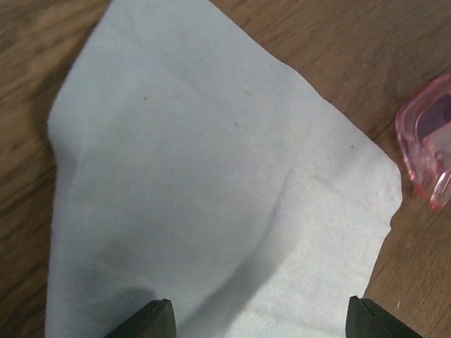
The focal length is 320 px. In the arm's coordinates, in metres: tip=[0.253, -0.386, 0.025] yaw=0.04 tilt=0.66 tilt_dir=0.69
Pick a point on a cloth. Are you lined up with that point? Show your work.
Cloth: at (215, 207)
Where the gripper would land if it went straight down: (234, 300)
Offset right in the image ≈ -0.007 m
Offset up in the image ≈ 0.032 m
Image right, in the arm's axes = (cos(yaw), sin(yaw)) = (cos(0.04), sin(0.04)) = (0.999, 0.040)
Image up, in the arm's axes = (-sin(yaw), cos(yaw)) = (-0.040, 0.999)
Move = offset right * image right + offset up * image up = -0.007 * (0.999, 0.040) + 0.032 * (-0.040, 0.999) = (-0.008, 0.032) m
New position = tip + move = (0.253, -0.386) + (-0.008, 0.032) = (0.245, -0.354) m
Distance to move = sqrt((-0.008)^2 + 0.032^2) = 0.033 m
Lined up (within 0.02 m)? 0.033 >= 0.02, so no
